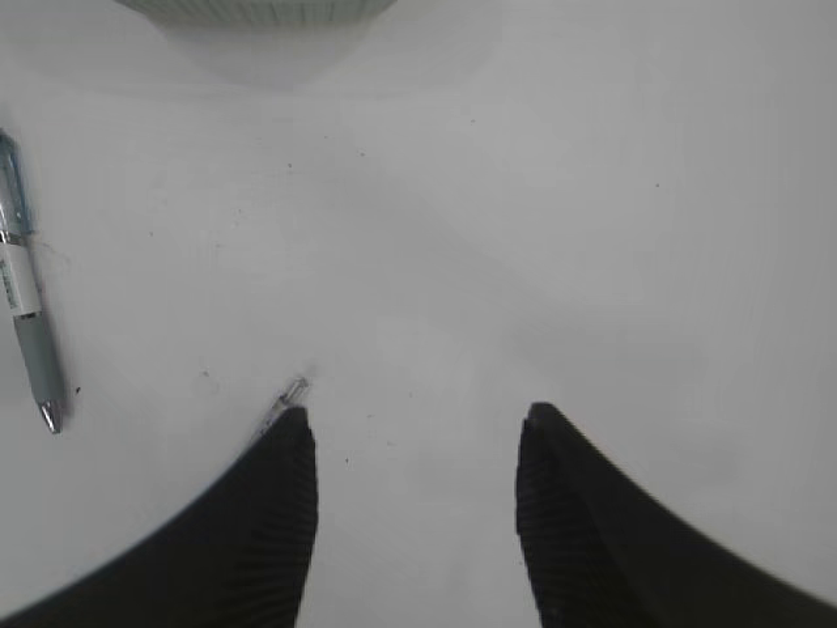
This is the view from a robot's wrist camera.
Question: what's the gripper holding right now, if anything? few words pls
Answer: nothing, jaws are empty

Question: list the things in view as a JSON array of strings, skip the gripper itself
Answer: ["blue-grey and white pen", "thin object with a clear tip, partly hidden", "ribbed grey-green object, cut off", "white surface with dark specks"]

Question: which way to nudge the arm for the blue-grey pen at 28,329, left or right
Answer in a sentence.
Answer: The lateral correction needed for the blue-grey pen at 28,329 is to the left.

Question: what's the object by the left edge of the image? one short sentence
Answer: It's a pen with a clear bluish top, a white band and a grey grip.

